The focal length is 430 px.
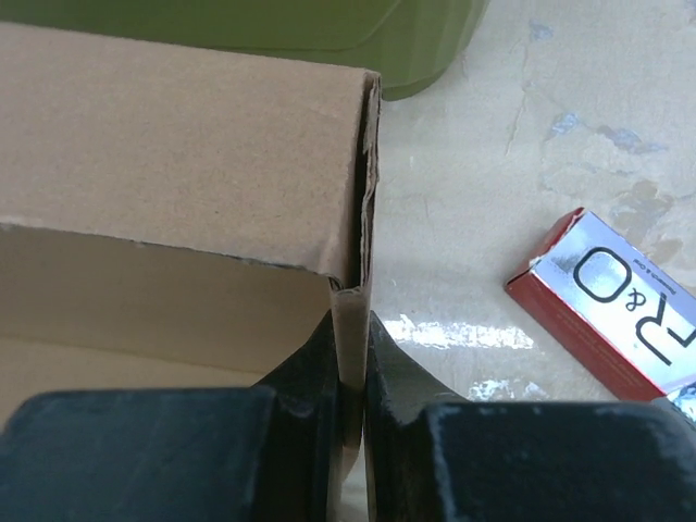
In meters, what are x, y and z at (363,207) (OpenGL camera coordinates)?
(0.001, 0.011, -0.080)

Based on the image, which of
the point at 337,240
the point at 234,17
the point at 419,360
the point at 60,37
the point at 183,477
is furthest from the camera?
the point at 419,360

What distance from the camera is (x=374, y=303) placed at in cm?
24.5

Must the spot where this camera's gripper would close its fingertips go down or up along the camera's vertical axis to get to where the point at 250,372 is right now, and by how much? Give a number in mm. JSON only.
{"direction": "down", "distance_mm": 41}

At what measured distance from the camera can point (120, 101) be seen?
87mm

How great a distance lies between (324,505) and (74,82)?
9.7 centimetres

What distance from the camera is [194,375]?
0.240m

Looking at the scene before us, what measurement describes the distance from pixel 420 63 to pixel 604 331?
16.5cm

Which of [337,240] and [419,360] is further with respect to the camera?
[419,360]

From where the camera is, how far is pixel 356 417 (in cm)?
10.2

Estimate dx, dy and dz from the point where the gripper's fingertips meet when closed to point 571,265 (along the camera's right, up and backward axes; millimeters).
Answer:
(106, 19, -57)

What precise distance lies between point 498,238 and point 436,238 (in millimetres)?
36

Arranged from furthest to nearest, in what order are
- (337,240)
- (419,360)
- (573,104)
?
(573,104), (419,360), (337,240)

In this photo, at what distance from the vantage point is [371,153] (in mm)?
86

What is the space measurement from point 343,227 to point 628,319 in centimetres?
18.2

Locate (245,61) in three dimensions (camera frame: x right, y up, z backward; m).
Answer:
(-0.024, 0.045, -0.093)

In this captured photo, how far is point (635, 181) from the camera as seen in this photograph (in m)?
0.257

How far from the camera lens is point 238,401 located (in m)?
0.034

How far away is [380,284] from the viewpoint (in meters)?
0.248

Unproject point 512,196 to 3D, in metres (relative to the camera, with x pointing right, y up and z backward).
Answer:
(0.094, 0.043, -0.257)

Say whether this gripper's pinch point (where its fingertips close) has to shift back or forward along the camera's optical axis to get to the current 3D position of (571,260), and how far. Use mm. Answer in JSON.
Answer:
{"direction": "forward", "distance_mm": 57}

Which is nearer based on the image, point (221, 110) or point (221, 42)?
point (221, 110)

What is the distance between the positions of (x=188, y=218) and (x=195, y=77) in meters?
0.037

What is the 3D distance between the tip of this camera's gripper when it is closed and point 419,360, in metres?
0.101

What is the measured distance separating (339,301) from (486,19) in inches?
11.35

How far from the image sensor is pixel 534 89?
273mm
